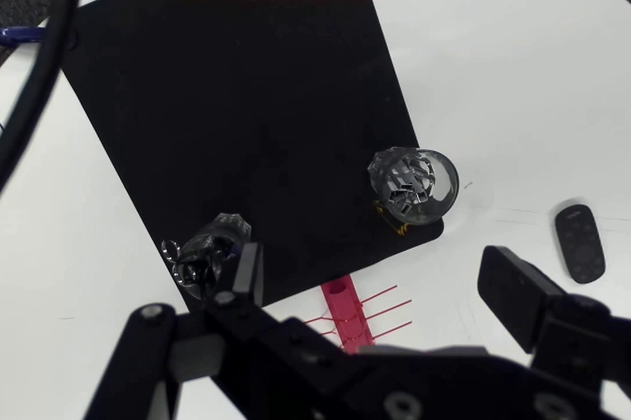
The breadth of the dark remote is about 2.0 inches.
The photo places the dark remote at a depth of 23.0 inches.
